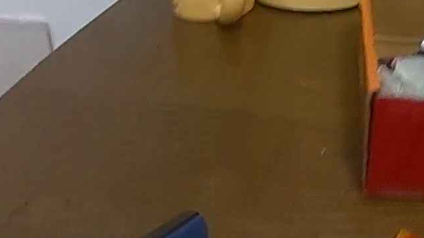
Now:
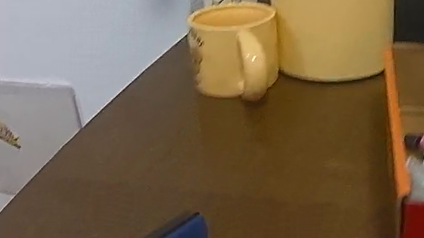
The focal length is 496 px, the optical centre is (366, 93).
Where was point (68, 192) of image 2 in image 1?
[42, 103]
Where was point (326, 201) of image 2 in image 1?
[296, 114]
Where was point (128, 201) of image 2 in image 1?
[101, 110]
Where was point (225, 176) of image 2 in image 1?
[198, 89]
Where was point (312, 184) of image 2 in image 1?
[283, 98]
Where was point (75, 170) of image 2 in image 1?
[49, 84]
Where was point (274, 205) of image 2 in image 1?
[245, 116]
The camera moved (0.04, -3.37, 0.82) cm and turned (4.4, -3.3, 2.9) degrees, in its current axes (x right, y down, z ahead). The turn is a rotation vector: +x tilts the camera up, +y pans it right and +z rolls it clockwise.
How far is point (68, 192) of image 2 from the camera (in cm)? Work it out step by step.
Same point in image 1: (42, 103)
Lens distortion: too large to triangulate
Depth ~ 34.5 cm
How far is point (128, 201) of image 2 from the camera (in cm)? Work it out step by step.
Same point in image 1: (101, 110)
Lens distortion: too large to triangulate
Depth ~ 34.3 cm
